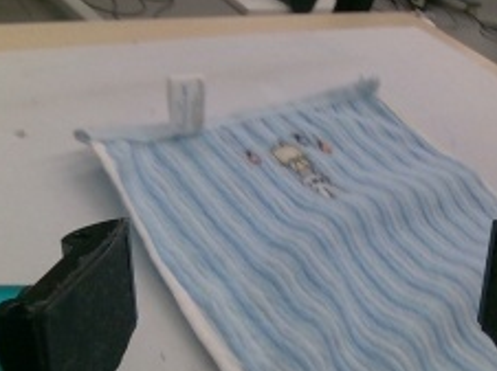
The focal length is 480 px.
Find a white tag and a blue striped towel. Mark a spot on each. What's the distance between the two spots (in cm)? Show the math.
White tag: pixel (185, 86), depth ≈ 28.5 cm
Blue striped towel: pixel (311, 218), depth ≈ 28.1 cm
Gap across the image ≈ 10.8 cm
Depth gap = 28.5 - 28.1 = 0.4 cm
Distance = √(gap across the image² + depth gap²) = √(10.8² + 0.4²) = 10.8 cm
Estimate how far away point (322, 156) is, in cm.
33.3
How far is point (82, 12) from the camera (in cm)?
169.6
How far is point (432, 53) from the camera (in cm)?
55.4
